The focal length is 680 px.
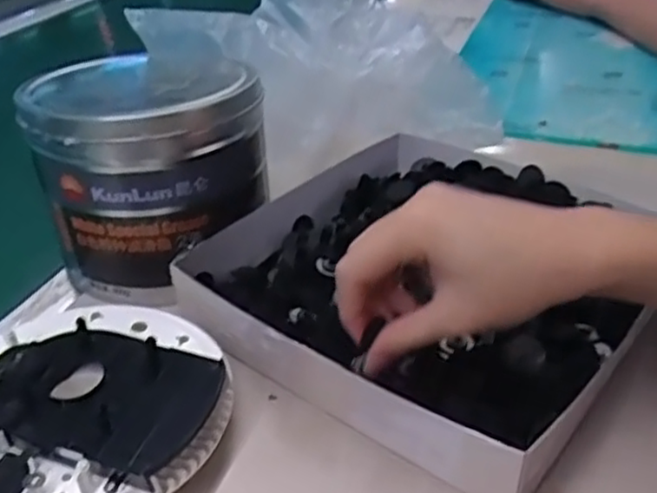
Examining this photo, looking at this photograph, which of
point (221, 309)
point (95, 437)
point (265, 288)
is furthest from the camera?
point (265, 288)

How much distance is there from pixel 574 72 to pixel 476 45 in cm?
13.7

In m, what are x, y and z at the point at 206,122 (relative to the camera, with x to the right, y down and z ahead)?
(-0.062, -0.062, 0.351)

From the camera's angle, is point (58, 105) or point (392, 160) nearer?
point (58, 105)

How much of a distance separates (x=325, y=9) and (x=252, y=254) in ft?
0.813

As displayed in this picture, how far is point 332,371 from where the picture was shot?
0.956ft

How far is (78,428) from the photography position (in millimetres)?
275

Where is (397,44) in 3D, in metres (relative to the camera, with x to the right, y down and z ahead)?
(0.046, -0.133, 0.451)

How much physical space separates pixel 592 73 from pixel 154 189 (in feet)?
1.715

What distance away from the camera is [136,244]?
37.0cm

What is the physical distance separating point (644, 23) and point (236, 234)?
686 mm

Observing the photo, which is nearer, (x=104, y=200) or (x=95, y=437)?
(x=95, y=437)

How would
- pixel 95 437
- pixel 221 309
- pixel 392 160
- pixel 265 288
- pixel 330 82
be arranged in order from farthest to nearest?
pixel 392 160 > pixel 330 82 > pixel 265 288 > pixel 221 309 > pixel 95 437

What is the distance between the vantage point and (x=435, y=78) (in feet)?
1.465

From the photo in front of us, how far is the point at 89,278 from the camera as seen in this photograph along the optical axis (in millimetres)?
398

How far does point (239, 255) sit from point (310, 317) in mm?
69

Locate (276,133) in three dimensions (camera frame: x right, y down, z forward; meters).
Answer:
(-0.034, -0.075, 0.459)

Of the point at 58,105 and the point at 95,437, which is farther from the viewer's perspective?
the point at 58,105

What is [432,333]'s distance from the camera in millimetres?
284

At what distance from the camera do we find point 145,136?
33.8 cm

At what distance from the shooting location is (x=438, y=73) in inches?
17.66

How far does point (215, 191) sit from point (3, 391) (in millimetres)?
143

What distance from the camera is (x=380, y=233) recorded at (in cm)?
28.9
